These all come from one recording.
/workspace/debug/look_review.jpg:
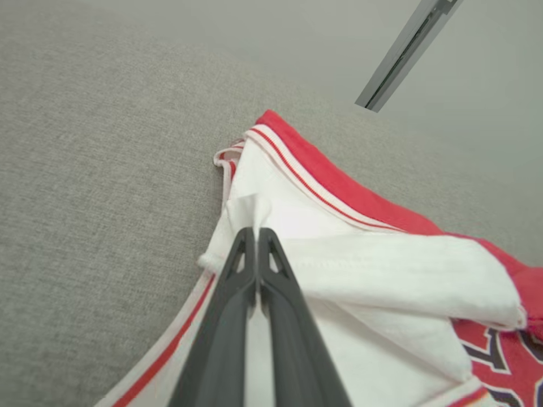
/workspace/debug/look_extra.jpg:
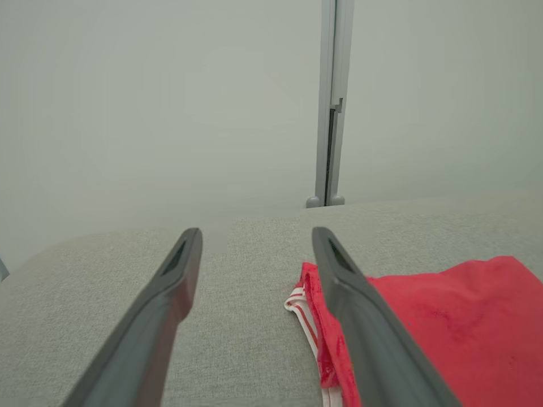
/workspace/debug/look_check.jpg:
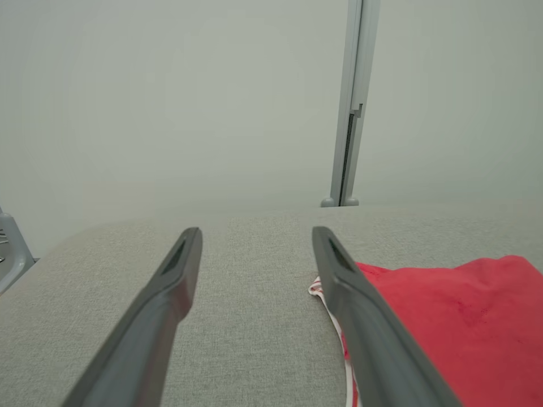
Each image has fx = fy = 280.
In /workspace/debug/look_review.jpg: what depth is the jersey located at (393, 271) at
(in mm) Roughly 119 mm.
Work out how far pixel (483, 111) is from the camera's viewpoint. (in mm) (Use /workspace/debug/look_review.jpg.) Estimated at 675 mm.
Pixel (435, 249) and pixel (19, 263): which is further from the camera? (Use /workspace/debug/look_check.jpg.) Looks like pixel (19, 263).
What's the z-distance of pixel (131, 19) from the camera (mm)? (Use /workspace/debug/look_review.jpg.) 293 mm or so.
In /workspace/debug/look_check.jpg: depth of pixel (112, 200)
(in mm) The depth is 806 mm.
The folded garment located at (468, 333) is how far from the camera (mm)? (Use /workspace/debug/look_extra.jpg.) Somewhere near 191 mm.
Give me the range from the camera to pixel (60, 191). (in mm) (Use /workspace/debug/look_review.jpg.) I'd say 128 mm.
